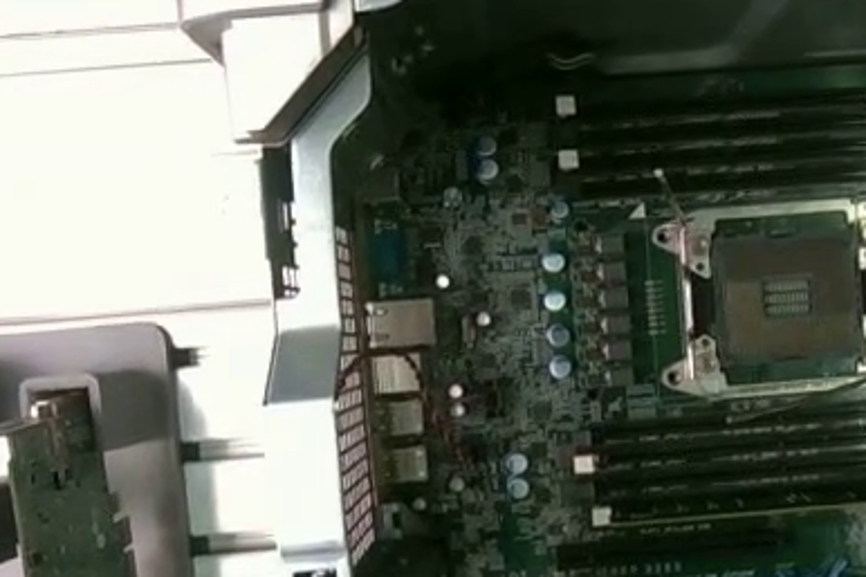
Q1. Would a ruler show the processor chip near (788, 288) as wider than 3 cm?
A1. yes

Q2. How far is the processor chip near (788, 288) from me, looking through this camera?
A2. 35.0 cm

